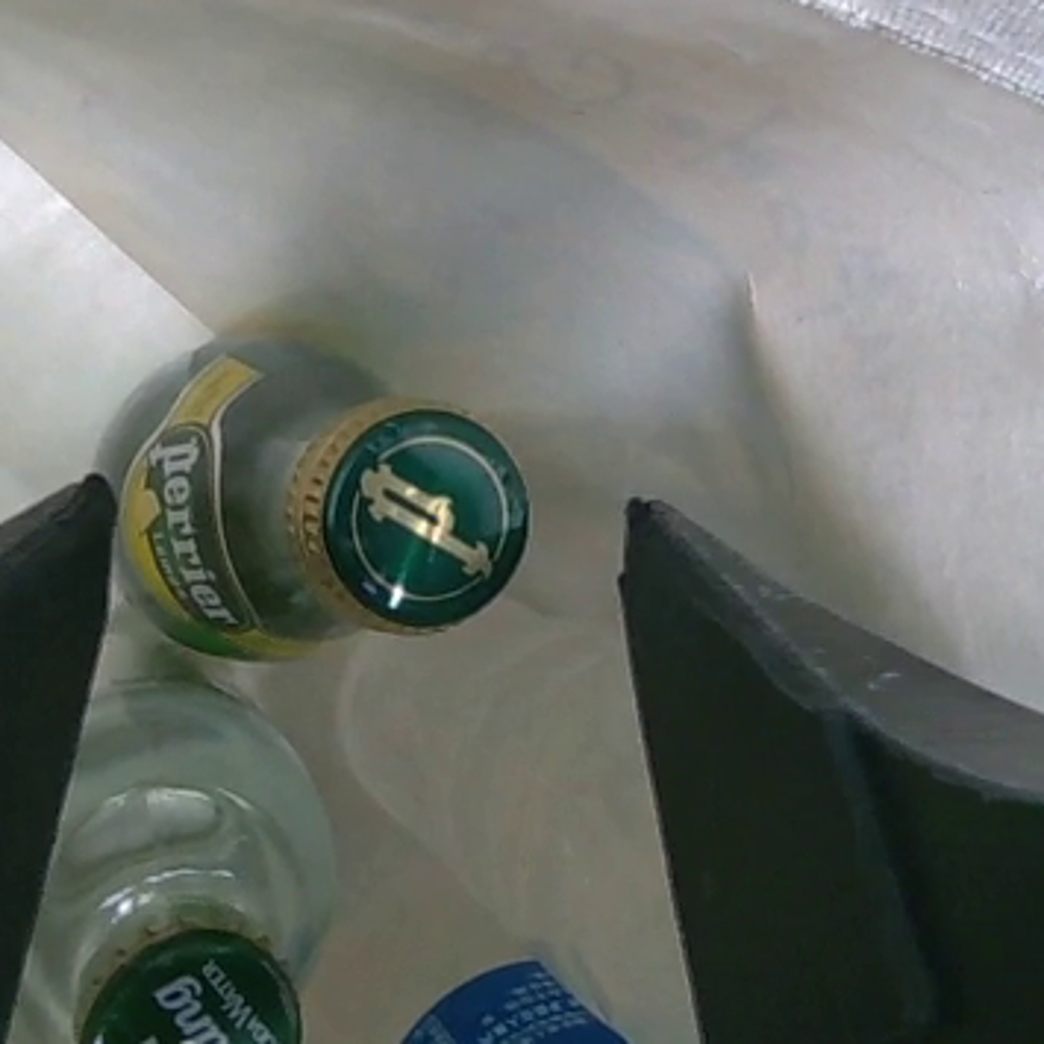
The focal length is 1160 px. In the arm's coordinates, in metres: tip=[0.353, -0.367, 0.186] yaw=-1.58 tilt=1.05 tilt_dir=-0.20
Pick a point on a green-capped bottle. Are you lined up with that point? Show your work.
Green-capped bottle: at (307, 507)
Going straight down, the gripper lands at: (365, 517)
Error right in the image ≈ -0.010 m
Error up in the image ≈ 0.001 m
Image right, in the arm's axes = (cos(yaw), sin(yaw)) = (cos(-1.58), sin(-1.58)) = (-0.009, -1.000)
Image up, in the arm's axes = (-sin(yaw), cos(yaw)) = (1.000, -0.009)
Move = error right * image right + error up * image up = -0.010 * (-0.009, -1.000) + 0.001 * (1.000, -0.009) = (0.001, 0.010) m
Goal = tip + move = (0.353, -0.367) + (0.001, 0.010) = (0.354, -0.357) m
Length of the move = sqrt(0.001^2 + 0.010^2) = 0.010 m
Lined up (within 0.02 m)? 0.010 < 0.02, so yes
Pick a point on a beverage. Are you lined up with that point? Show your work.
Beverage: at (189, 895)
Going straight down, the gripper lands at: (365, 517)
Error right in the image ≈ -0.019 m
Error up in the image ≈ -0.050 m
Image right, in the arm's axes = (cos(yaw), sin(yaw)) = (cos(-1.58), sin(-1.58)) = (-0.009, -1.000)
Image up, in the arm's axes = (-sin(yaw), cos(yaw)) = (1.000, -0.009)
Move = error right * image right + error up * image up = -0.019 * (-0.009, -1.000) + (-0.050) * (1.000, -0.009) = (-0.050, 0.019) m
Goal = tip + move = (0.353, -0.367) + (-0.050, 0.019) = (0.303, -0.348) m
Length of the move = sqrt((-0.050)^2 + 0.019^2) = 0.053 m
Lined up (within 0.02 m)? 0.053 >= 0.02, so no
